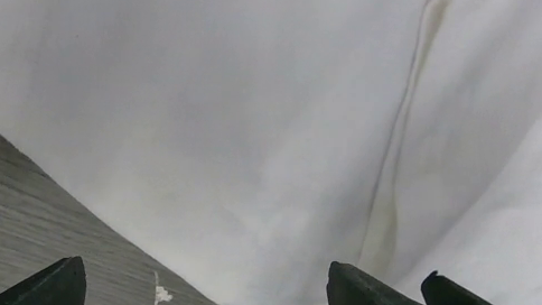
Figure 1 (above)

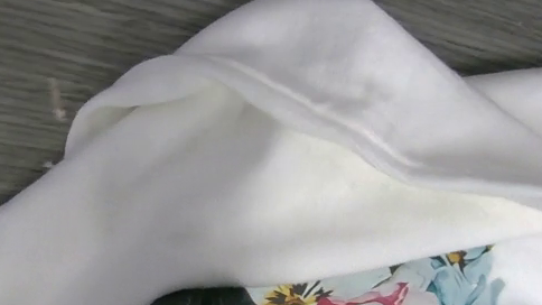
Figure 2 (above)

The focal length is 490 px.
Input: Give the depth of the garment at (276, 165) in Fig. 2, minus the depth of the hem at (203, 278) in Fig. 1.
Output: -0.091 m
